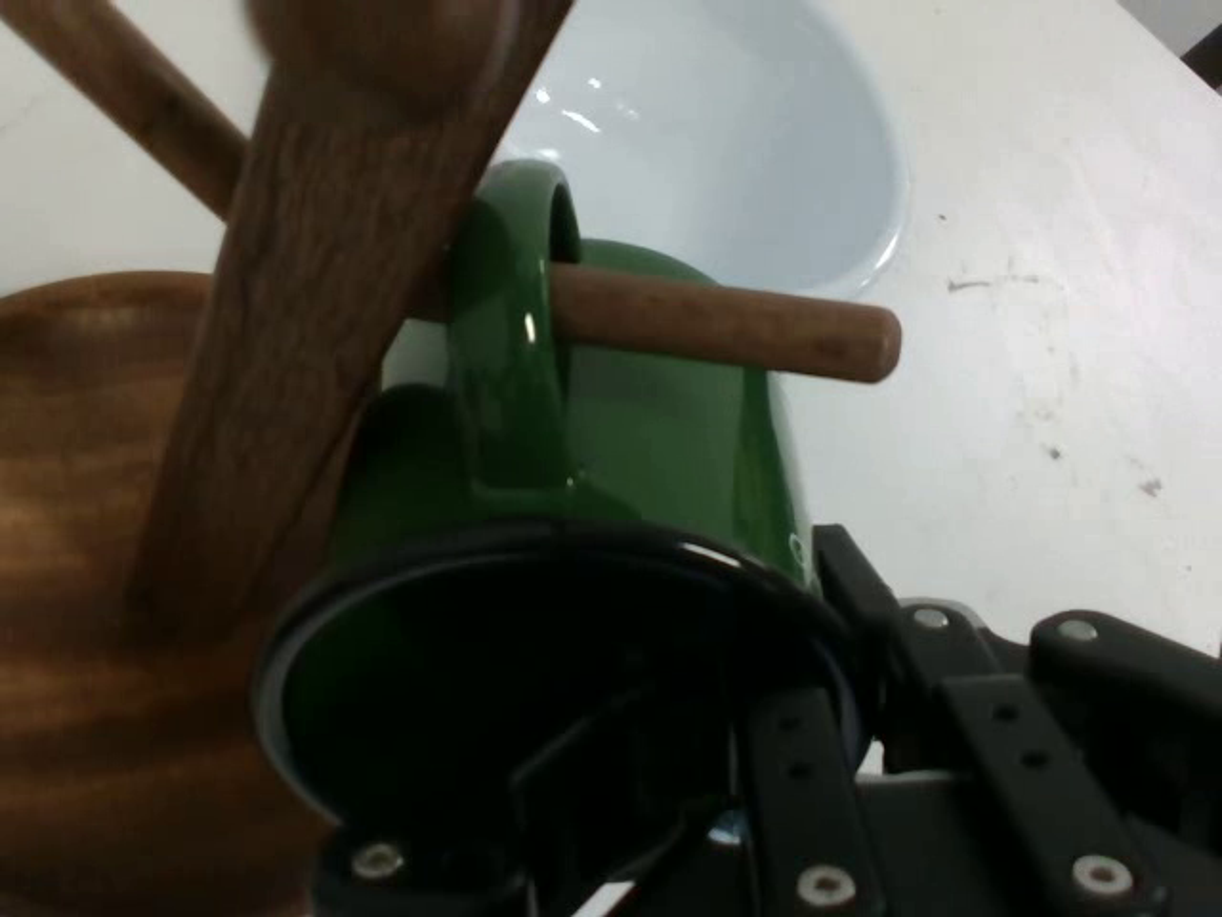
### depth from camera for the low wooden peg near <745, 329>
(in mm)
156mm

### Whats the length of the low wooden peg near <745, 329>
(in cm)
4.8cm

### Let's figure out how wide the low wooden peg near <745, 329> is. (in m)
0.010m

